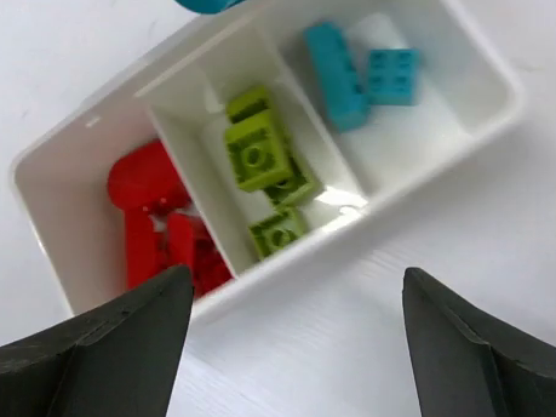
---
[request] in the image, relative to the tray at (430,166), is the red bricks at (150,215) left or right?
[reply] left
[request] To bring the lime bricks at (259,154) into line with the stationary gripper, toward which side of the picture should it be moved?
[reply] right
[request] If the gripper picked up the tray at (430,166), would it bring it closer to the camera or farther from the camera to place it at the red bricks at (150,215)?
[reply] farther
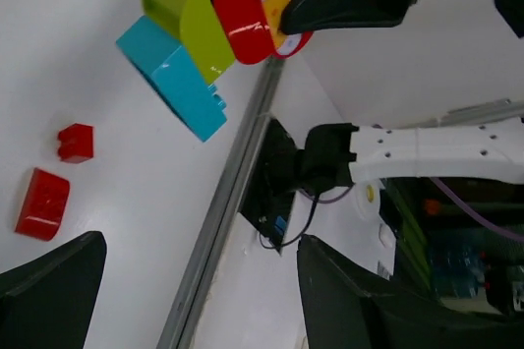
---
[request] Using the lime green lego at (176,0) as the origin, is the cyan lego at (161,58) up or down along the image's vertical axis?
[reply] down
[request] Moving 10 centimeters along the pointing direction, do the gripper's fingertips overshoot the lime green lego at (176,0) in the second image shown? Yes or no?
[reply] yes
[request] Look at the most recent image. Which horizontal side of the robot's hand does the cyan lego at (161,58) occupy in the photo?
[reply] left
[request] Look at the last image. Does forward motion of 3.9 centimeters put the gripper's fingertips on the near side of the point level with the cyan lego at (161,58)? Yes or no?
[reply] yes
